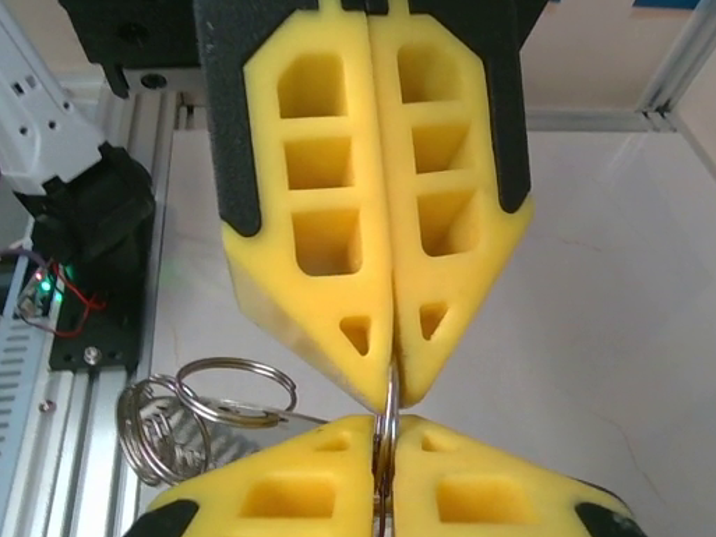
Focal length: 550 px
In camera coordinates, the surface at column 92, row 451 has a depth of 437 mm.
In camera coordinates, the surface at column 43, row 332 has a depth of 488 mm.
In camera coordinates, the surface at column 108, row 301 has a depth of 498 mm.
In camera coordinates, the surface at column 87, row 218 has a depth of 409 mm.
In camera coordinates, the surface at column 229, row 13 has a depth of 81 mm.
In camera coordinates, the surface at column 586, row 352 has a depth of 539 mm.
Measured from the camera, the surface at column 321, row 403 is 479 mm away.
